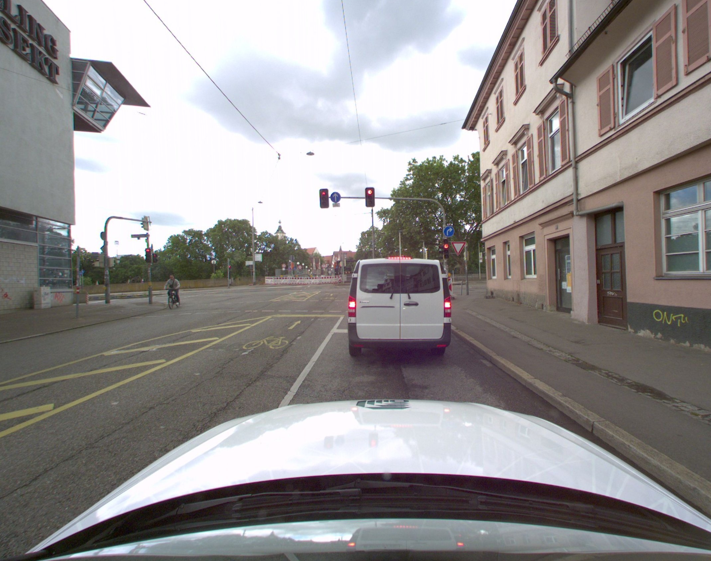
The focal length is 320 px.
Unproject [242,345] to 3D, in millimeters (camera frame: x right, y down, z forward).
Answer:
(-2474, 1427, 7392)

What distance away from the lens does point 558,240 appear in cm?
1081

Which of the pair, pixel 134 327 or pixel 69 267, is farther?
pixel 69 267

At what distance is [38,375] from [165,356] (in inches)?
68.1

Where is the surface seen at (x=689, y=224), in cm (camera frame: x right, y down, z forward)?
(649, -107, 577)

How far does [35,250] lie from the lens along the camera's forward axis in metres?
18.0

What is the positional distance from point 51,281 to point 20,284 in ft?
6.51

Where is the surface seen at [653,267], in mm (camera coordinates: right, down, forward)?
(6388, -284, 6422)

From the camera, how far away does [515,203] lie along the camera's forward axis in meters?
13.7

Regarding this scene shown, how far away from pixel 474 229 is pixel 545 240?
36.1 m

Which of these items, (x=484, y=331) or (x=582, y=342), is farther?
(x=484, y=331)

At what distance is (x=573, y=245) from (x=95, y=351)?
1252cm

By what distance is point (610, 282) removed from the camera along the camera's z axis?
8089mm

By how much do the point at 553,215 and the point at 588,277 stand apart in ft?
8.88

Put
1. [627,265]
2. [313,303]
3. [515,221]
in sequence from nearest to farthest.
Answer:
[627,265] < [515,221] < [313,303]

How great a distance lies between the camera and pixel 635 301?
273 inches

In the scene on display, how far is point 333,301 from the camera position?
1778 cm

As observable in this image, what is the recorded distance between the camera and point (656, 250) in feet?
21.0

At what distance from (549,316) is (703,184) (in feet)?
17.6

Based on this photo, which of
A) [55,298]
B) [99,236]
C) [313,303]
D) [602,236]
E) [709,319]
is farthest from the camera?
[99,236]

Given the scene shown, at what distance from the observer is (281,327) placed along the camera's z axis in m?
9.79

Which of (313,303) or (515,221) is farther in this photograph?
(313,303)

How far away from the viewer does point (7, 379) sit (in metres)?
5.52
